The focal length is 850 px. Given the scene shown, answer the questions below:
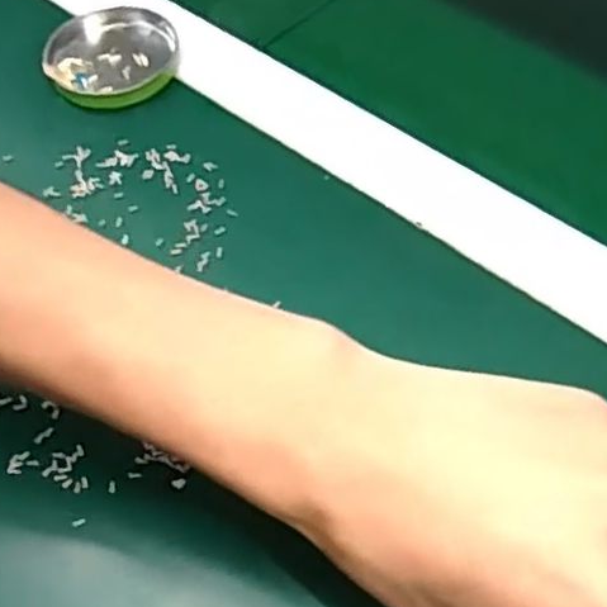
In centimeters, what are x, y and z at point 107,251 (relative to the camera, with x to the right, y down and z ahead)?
(-5.9, -1.5, 25.6)

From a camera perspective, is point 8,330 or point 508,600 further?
point 8,330

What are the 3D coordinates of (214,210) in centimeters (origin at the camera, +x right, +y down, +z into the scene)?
(-3.9, -3.9, 37.8)

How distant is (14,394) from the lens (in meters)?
0.330

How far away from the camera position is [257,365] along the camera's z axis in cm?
23.4

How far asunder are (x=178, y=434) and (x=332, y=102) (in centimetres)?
23.4

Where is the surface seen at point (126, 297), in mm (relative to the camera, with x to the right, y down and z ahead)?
(-51, -1, 244)

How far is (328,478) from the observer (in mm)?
224

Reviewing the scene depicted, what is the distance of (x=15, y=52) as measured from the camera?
0.432m

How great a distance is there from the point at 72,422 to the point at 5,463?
29 millimetres

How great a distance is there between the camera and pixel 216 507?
29.8 centimetres

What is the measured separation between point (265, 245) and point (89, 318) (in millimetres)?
150

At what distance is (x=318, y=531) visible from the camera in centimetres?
23.1

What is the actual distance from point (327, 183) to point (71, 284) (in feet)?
0.564

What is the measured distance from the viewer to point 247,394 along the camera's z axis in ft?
0.752

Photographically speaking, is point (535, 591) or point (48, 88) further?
point (48, 88)

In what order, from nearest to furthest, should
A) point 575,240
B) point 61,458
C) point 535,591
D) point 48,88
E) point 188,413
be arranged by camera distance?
point 535,591
point 188,413
point 61,458
point 575,240
point 48,88

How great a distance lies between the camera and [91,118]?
422 millimetres

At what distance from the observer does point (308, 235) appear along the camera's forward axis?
0.374 metres

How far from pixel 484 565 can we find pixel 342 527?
0.132 feet

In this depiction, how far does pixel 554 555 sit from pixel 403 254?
0.607 feet

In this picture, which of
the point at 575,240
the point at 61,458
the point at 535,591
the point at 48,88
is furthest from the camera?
the point at 48,88

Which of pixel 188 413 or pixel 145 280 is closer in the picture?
pixel 188 413
